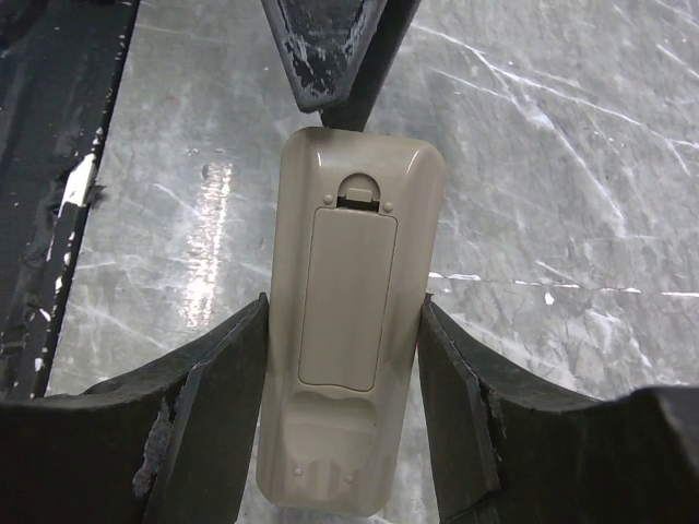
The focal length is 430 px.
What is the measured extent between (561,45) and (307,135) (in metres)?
0.27

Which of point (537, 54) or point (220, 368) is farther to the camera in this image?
point (537, 54)

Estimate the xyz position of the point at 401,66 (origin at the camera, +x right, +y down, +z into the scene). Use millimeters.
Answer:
(29, -126, 279)

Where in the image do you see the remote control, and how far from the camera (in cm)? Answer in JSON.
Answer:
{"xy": [350, 328], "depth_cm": 12.9}

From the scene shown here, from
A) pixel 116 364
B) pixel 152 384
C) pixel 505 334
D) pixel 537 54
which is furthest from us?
pixel 537 54

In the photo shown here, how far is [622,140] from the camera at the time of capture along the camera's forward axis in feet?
0.95

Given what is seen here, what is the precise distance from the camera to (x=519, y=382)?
0.08 meters

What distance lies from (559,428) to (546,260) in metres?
0.23

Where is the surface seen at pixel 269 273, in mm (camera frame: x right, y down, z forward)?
(-47, 7, 227)

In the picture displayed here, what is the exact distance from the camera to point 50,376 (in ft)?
0.65

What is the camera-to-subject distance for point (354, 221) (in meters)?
0.12

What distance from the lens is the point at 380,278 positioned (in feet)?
0.41

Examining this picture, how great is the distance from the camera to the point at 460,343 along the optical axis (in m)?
0.10

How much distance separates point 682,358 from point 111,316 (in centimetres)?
31.4

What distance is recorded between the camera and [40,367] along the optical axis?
0.20m

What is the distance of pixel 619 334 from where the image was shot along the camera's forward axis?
247 mm

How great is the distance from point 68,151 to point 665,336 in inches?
13.94

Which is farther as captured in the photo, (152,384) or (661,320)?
(661,320)
